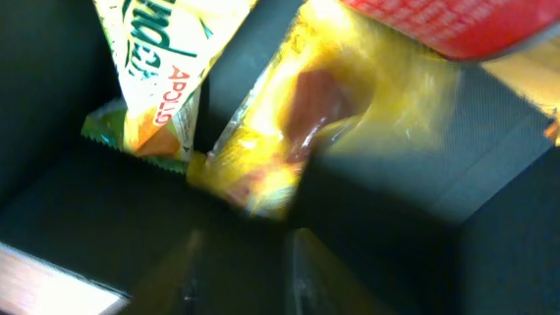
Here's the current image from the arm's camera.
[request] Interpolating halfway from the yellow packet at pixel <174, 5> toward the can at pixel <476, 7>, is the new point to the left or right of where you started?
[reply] right
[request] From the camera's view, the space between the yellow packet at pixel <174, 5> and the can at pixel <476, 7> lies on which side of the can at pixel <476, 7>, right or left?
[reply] left
